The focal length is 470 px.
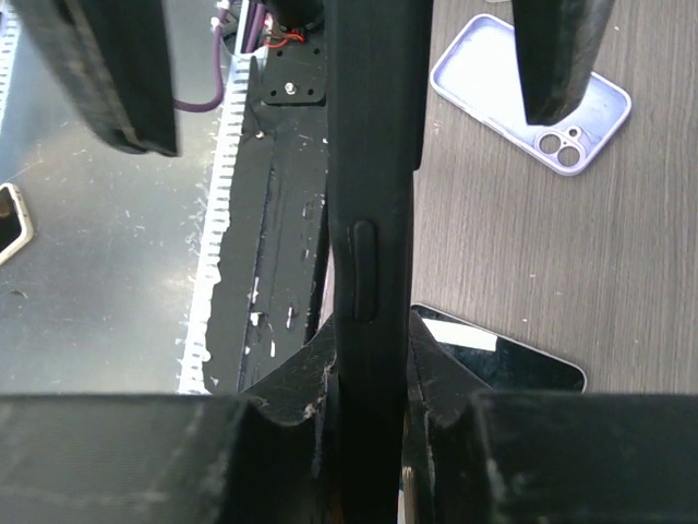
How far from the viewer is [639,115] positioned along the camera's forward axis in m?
0.336

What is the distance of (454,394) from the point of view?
0.079 metres

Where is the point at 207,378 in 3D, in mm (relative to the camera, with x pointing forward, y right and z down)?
(456, -132, 110)

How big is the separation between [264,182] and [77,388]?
0.300m

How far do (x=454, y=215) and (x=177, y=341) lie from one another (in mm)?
294

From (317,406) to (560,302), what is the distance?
316 mm

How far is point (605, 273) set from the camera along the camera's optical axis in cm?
33.3

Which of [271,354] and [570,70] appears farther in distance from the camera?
[271,354]

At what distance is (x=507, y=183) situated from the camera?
1.212 feet

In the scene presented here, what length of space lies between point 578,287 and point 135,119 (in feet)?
1.110

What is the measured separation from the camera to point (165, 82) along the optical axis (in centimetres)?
8.3

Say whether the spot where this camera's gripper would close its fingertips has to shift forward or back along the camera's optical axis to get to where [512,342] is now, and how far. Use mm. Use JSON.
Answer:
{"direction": "forward", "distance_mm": 198}

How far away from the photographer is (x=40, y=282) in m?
0.561

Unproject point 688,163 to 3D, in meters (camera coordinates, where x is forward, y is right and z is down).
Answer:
(0.319, 0.245, -0.071)

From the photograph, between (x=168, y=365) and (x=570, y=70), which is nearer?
(x=570, y=70)

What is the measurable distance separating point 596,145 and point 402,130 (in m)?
0.333

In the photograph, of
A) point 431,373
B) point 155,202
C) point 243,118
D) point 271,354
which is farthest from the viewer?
point 155,202

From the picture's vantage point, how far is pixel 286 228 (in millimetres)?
444

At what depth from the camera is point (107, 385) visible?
50.4cm

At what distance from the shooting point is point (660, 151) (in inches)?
12.89

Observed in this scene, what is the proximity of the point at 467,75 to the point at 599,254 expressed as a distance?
18.3 cm

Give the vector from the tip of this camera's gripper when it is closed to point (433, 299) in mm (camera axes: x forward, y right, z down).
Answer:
(233, 60, 14)

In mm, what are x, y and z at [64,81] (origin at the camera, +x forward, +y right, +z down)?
(66, -38, -24)

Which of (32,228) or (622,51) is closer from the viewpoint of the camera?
(622,51)

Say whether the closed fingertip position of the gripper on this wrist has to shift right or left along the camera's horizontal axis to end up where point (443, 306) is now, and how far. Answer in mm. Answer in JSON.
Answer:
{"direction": "right", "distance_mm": 68}

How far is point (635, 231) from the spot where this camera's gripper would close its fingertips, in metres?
0.272

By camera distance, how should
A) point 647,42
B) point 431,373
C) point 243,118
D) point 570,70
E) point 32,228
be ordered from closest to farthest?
point 570,70 → point 431,373 → point 647,42 → point 243,118 → point 32,228
